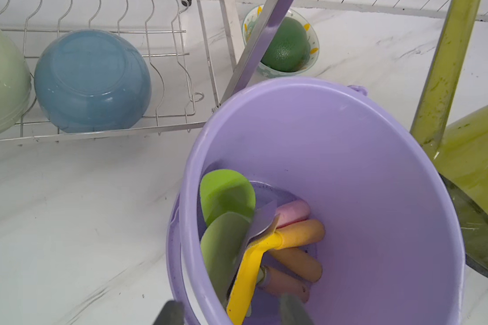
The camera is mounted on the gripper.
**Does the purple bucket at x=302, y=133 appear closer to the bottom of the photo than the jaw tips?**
No.

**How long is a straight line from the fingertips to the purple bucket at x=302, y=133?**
The gap is 19.3 cm.

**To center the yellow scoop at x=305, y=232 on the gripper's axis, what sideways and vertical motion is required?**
The gripper should go 7.8 cm right and 10.9 cm down.

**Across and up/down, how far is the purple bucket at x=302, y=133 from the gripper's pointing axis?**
You'd move 7.2 cm right and 2.6 cm down.

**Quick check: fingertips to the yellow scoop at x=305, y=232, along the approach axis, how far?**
14.9 cm forward.

